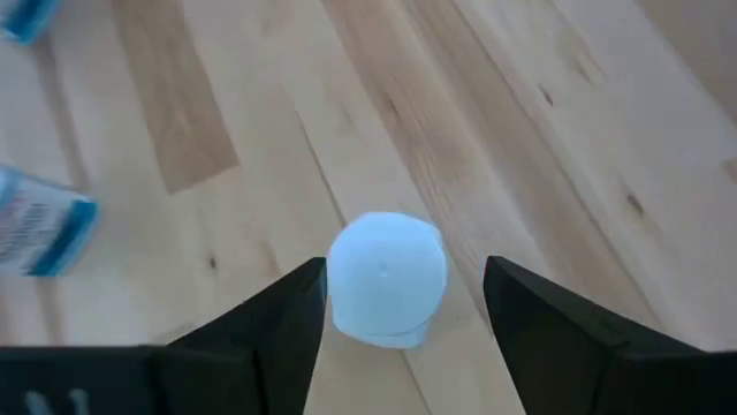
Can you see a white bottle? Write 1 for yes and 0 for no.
1
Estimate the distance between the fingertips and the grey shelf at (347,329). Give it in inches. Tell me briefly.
I can't spot any grey shelf.
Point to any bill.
I can't spot any bill.
